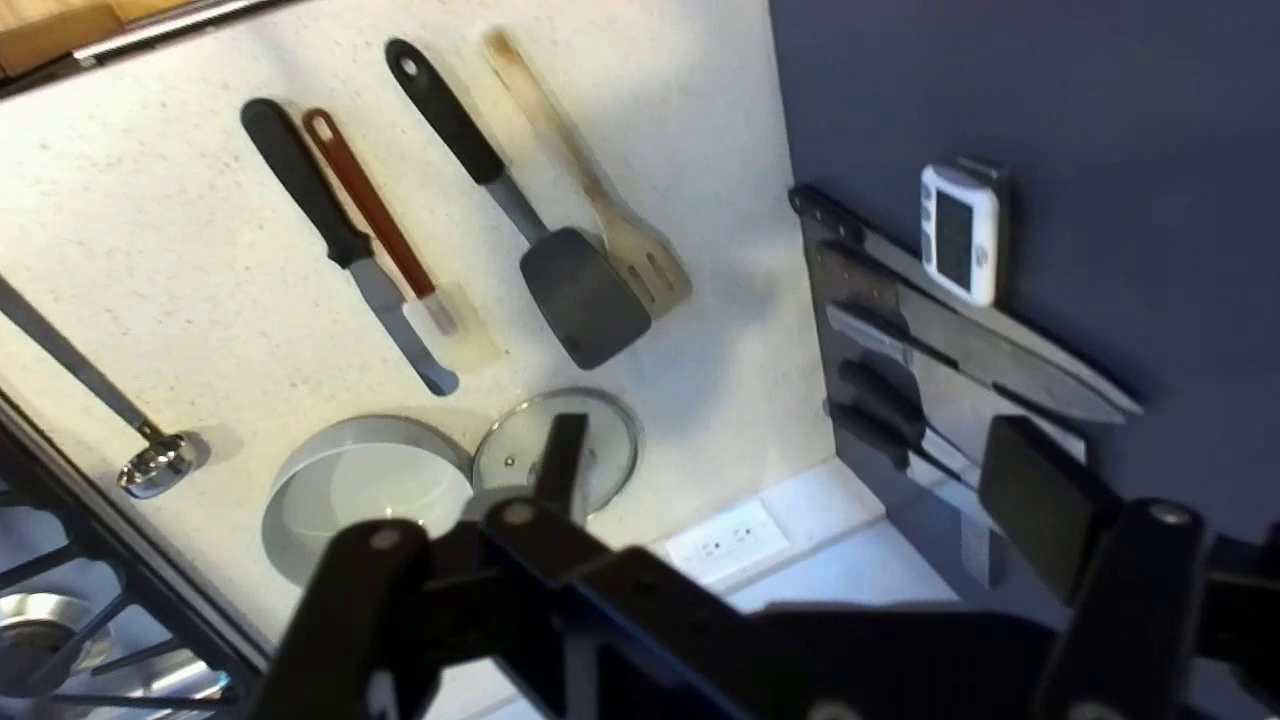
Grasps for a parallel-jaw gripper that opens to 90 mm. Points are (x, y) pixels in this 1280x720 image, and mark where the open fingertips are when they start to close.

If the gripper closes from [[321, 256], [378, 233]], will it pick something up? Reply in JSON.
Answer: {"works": true}

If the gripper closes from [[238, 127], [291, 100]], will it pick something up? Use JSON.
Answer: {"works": false, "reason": "off_balance"}

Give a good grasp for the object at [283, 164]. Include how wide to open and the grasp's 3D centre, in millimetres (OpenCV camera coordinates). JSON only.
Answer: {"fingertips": [[301, 254], [373, 205]], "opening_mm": 69, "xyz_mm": [-246, -106, 584]}

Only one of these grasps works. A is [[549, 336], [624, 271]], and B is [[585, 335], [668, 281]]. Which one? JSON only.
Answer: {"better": "A", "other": "finger_hits_object"}

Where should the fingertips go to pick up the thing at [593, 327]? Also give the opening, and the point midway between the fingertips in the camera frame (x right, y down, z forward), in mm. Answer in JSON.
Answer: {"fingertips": [[538, 323], [623, 265]], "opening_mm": 90, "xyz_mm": [-57, -60, 644]}

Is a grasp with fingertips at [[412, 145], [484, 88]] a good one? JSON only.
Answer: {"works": true}

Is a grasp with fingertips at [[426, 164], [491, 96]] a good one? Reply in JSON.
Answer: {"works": true}

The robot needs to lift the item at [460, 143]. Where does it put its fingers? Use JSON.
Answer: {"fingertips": [[420, 133], [471, 95]]}

